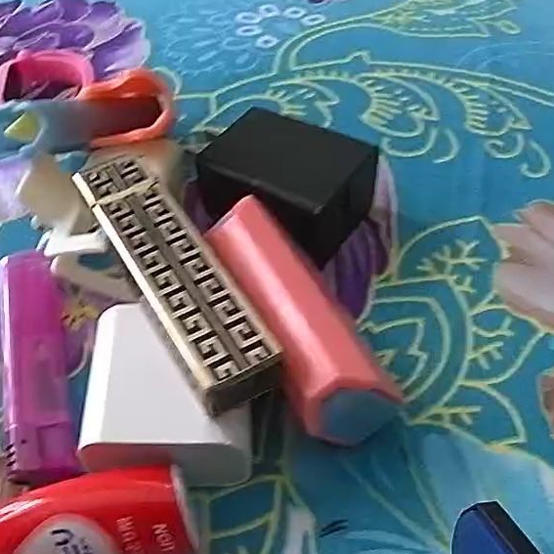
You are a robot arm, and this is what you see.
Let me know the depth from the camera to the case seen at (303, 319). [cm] 13.8
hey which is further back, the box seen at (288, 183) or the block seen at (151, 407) box
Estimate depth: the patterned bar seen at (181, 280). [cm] 14.2
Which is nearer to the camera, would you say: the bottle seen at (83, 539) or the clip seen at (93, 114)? bottle
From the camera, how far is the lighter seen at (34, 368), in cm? 16.9
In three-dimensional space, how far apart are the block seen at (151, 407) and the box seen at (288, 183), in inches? 3.3
